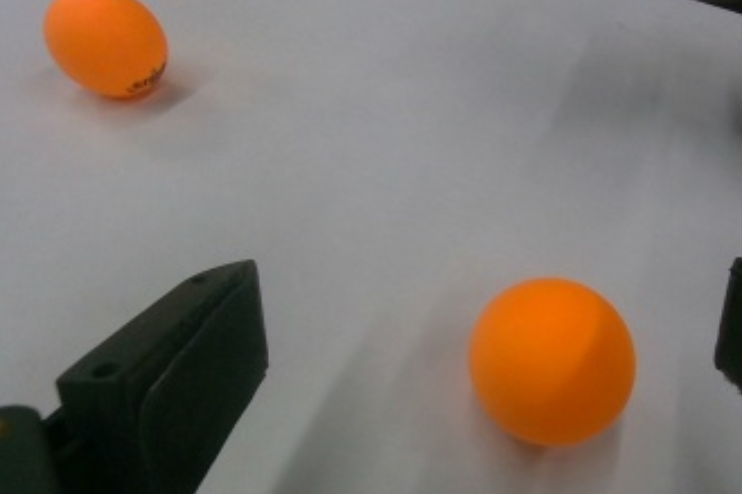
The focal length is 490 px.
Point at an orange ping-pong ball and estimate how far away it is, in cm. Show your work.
Position in the image: (551, 346)
Edges: (552, 278), (552, 445)
Span in the image = 445 - 278 = 167 px
Physical span: about 3.9 cm
Distance from the camera = focal length * physical span / span in the image = 490 * 3.9 / 167 = 11.4 cm
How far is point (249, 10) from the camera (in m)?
0.268
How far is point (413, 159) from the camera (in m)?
0.202
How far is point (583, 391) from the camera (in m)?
0.107
